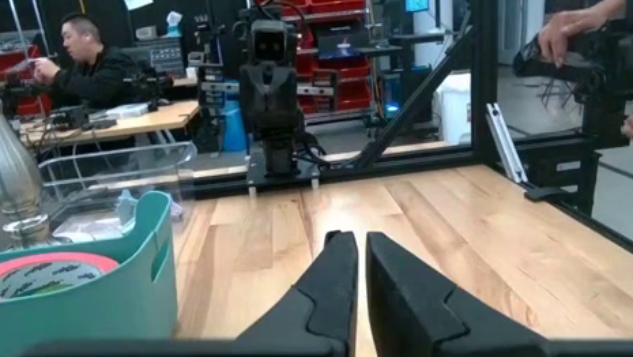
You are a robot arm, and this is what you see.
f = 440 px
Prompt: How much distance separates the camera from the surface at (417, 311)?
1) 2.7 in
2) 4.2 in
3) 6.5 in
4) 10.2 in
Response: 1) 2.7 in

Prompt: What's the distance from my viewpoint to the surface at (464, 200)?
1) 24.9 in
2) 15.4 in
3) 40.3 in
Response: 1) 24.9 in

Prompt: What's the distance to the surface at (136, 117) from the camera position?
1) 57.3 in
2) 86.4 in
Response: 2) 86.4 in

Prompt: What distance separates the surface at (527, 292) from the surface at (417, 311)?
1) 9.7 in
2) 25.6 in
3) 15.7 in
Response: 3) 15.7 in

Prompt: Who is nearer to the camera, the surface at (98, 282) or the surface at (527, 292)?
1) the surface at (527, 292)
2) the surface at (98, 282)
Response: 2) the surface at (98, 282)

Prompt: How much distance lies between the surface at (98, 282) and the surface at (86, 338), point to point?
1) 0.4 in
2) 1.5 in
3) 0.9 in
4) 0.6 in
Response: 2) 1.5 in

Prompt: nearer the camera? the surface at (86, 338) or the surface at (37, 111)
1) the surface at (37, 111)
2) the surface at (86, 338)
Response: 2) the surface at (86, 338)

